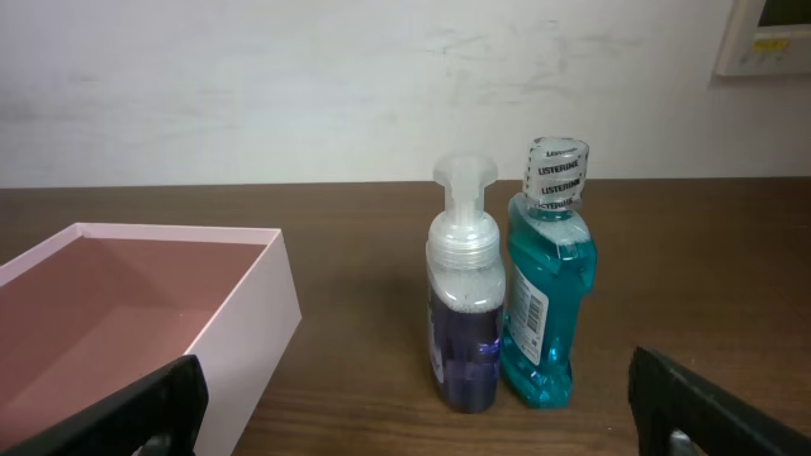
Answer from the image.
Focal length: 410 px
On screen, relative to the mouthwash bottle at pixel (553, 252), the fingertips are lower.
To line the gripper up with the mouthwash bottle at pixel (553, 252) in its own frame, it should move 0.079 m to the right and 0.031 m down.
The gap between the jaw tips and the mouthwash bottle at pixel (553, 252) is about 0.147 m.
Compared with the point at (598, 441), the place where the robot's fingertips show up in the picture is higher.
